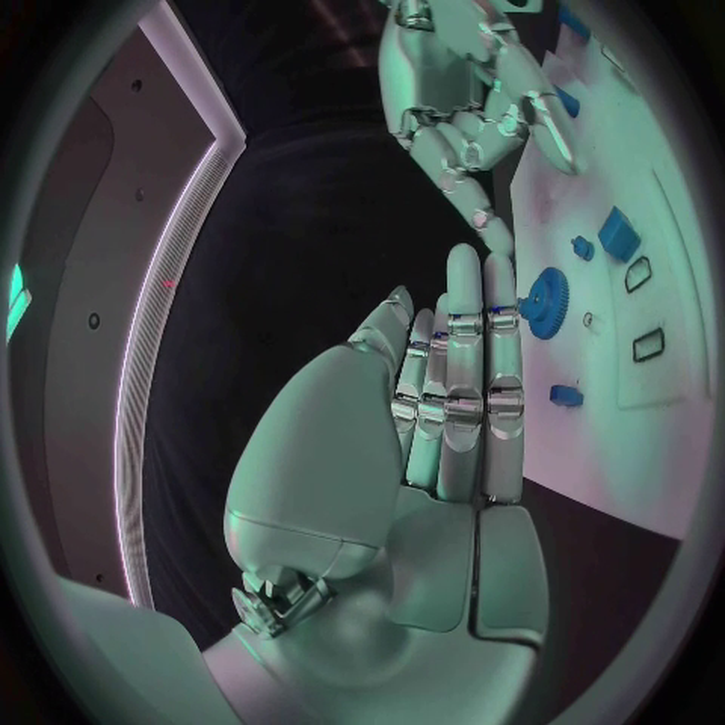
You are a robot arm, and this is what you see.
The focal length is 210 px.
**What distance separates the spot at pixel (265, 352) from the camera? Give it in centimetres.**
about 63.6 cm

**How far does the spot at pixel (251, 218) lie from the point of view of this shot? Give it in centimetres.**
about 73.8 cm

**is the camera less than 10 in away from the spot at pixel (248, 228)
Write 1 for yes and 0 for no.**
0

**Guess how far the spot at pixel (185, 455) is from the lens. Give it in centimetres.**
about 63.5 cm

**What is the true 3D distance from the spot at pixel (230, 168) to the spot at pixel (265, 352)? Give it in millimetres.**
about 984 mm

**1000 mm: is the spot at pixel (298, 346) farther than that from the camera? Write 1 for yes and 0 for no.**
0

